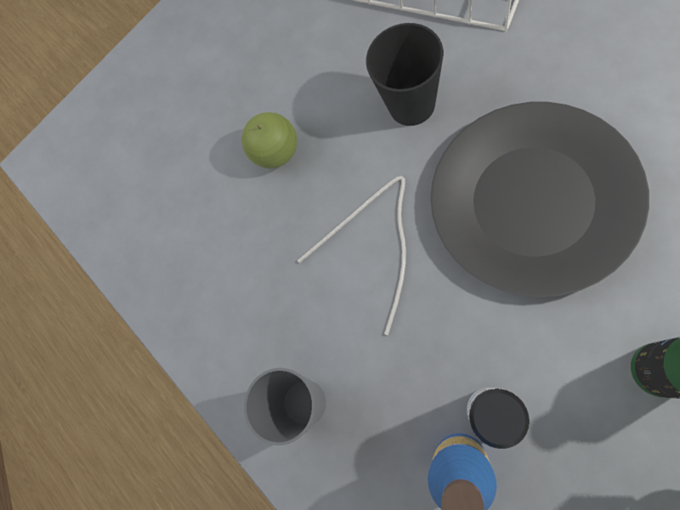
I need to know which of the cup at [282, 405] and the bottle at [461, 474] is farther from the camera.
cup
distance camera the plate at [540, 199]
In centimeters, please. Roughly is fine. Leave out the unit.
64
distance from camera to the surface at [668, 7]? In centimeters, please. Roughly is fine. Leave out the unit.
67
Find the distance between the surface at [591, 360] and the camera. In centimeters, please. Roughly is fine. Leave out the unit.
59
